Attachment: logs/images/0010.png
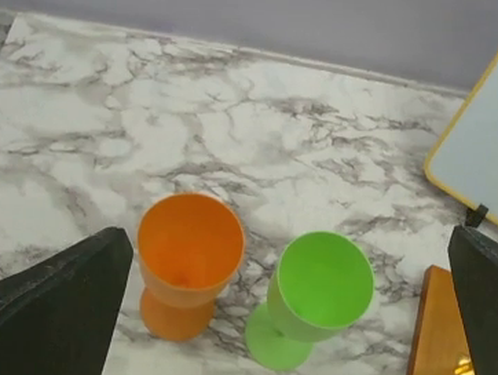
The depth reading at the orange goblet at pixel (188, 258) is 51 cm.
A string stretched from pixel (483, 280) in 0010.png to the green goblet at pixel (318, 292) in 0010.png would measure 38 cm.
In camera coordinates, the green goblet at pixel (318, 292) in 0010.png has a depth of 49 cm.
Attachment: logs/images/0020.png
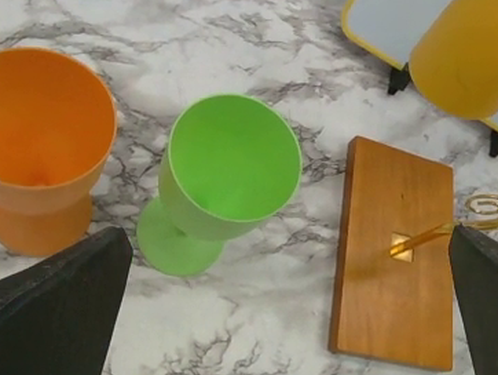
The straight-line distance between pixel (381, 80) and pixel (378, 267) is 23 cm.
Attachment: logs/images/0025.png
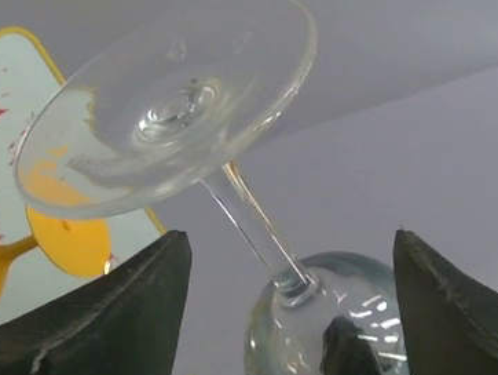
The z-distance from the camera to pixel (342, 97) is 92 cm.
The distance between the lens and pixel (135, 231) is 72 cm.
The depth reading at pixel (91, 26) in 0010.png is 74 cm.
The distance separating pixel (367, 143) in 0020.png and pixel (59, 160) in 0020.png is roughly 29 cm.
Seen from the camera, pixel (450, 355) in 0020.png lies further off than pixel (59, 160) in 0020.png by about 10 cm.
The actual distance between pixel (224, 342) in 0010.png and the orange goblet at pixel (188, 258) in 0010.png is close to 11 cm.
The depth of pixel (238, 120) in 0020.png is 35 cm.
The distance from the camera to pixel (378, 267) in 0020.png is 49 cm.
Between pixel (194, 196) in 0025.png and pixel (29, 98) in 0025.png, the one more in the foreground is pixel (29, 98) in 0025.png.
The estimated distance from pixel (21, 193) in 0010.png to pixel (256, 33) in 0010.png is 37 cm.
